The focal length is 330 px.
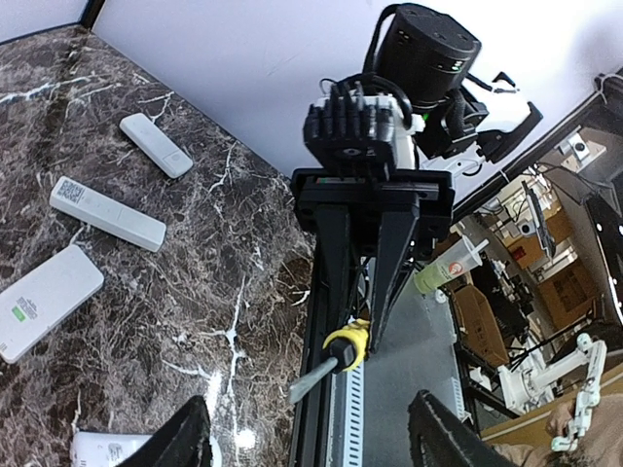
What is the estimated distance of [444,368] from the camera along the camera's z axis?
0.701 metres

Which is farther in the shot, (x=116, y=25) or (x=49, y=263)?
(x=116, y=25)

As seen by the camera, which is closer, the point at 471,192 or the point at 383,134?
the point at 383,134

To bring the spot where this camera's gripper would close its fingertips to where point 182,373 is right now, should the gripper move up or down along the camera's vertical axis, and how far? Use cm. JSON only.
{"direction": "down", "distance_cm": 9.3}

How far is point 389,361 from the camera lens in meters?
0.577

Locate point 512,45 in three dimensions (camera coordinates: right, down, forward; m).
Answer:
(0.439, -0.398, 0.527)

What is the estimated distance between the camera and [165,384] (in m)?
0.298

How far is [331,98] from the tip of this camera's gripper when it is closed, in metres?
0.111

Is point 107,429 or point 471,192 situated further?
point 471,192

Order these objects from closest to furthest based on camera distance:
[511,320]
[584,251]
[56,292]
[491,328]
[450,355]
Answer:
[56,292], [450,355], [491,328], [511,320], [584,251]

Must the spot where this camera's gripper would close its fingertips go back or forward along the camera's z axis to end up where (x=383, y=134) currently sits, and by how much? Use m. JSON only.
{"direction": "forward", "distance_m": 0.026}

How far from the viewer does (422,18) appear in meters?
0.180

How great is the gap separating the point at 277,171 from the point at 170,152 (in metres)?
0.275

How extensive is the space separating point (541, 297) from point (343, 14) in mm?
6326

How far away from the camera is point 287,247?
0.578 m

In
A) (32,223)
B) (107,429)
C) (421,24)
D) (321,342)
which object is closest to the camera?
(421,24)

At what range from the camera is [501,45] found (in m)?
0.532

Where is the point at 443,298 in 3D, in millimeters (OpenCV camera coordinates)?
(407, 183, 902)

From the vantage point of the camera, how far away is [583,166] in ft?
1.925

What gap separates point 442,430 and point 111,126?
1.788 feet

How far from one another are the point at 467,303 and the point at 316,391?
2.071 metres

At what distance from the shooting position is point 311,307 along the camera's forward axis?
0.524m

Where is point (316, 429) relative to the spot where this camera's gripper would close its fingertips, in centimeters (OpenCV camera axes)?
(1.5, 19.9, 29.2)

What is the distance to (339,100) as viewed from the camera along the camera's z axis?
120 millimetres

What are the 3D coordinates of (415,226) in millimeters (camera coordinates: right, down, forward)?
(62, -5, 177)

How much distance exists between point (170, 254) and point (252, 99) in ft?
1.414
